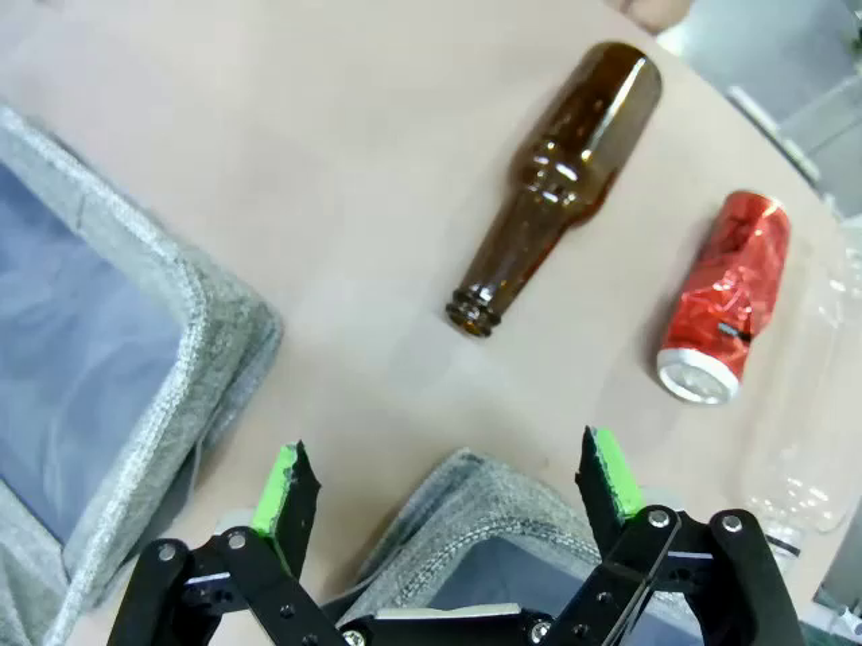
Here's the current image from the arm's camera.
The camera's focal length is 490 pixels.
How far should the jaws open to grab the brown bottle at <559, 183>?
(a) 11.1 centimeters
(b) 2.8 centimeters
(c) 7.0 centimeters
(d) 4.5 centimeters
d
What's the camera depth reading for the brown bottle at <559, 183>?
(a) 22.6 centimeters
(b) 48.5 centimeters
a
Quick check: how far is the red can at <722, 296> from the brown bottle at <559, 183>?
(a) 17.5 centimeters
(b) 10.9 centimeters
b
